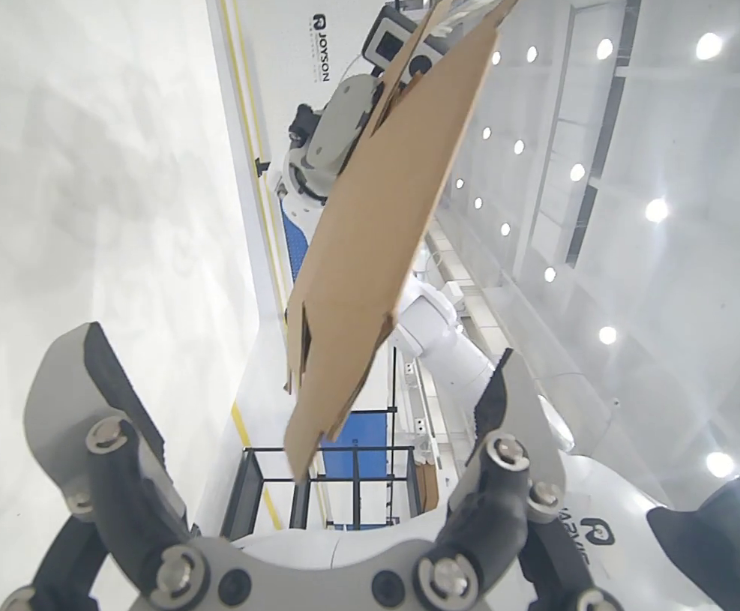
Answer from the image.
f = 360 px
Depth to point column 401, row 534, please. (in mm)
Close to 509 millimetres.
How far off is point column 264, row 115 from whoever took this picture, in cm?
It's roughly 273.3 centimetres from the lens.
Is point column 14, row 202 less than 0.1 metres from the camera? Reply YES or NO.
NO.
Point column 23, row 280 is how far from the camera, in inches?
7.4 inches or so.
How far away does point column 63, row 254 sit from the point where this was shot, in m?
The camera is 0.225 metres from point column 63, row 254.
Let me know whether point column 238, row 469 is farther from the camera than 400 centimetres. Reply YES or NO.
NO.
